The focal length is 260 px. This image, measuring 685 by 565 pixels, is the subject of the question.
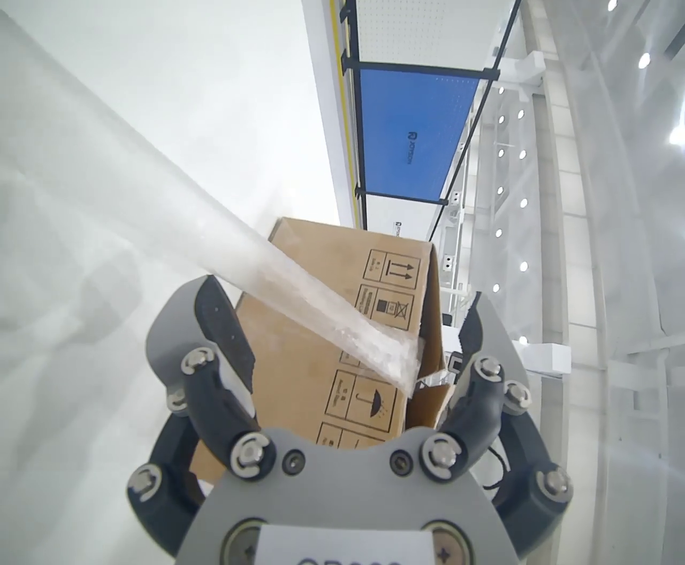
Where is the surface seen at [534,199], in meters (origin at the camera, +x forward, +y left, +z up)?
(8.703, -6.511, 2.932)

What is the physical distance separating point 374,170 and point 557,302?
26.303 ft

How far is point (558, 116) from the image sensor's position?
8.310 m

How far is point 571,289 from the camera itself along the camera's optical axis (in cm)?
716.9

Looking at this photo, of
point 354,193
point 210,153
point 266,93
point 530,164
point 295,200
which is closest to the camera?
point 210,153

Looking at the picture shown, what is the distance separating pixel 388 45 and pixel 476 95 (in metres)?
0.815

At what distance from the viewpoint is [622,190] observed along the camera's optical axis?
6.456 metres

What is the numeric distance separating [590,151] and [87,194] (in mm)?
11556

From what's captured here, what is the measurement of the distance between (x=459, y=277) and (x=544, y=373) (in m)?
3.720

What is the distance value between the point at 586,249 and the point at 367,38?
30.006ft

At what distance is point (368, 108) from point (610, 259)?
855.4 cm

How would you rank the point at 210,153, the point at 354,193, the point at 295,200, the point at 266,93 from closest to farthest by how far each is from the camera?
the point at 210,153
the point at 266,93
the point at 295,200
the point at 354,193

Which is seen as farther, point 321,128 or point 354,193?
point 354,193

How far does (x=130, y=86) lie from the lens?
11.0 centimetres

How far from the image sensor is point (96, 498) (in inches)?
5.16

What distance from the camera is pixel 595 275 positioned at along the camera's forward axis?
23.614 ft

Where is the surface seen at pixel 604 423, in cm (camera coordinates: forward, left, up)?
(575.6, -636.2, -350.3)

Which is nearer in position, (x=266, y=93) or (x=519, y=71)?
(x=266, y=93)

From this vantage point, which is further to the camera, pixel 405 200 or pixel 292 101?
pixel 405 200

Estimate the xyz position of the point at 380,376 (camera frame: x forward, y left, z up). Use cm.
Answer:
(19.4, -2.5, -7.2)

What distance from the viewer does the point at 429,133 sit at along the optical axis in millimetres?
2347

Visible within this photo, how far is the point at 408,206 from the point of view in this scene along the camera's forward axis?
3360mm

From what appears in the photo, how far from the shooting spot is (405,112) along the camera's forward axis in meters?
2.211
